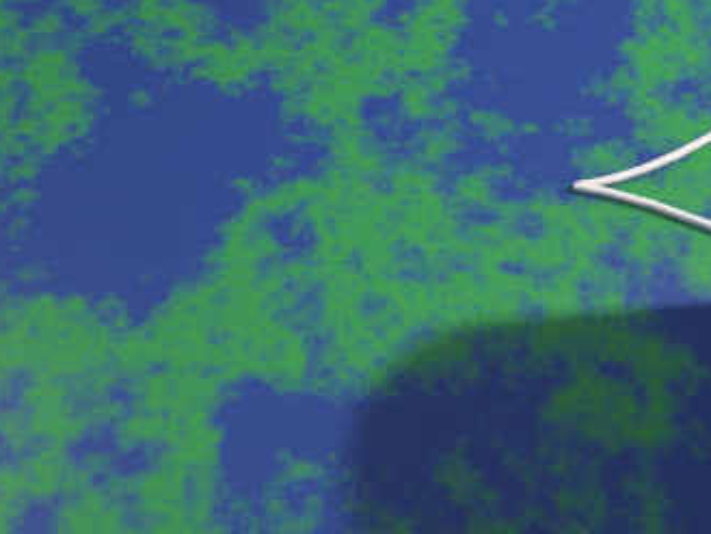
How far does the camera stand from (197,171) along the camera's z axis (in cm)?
26.1

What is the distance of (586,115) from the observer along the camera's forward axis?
0.870 ft

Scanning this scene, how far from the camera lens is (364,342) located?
22.5cm

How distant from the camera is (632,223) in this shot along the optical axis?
24.1cm

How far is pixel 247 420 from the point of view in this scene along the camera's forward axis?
0.704 ft

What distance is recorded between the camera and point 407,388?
21.6cm

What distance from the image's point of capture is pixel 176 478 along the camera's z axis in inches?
8.17

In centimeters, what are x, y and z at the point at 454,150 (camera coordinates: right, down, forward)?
(3.4, -3.9, 26.0)

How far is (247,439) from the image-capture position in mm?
212

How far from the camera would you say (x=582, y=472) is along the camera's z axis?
0.658ft
